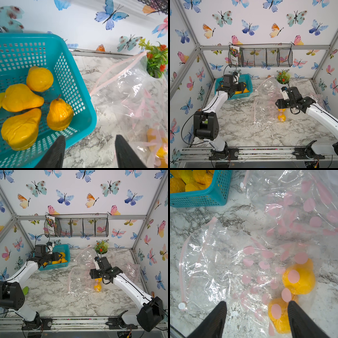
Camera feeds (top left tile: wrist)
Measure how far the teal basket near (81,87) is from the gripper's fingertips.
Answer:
About 14.6 cm.
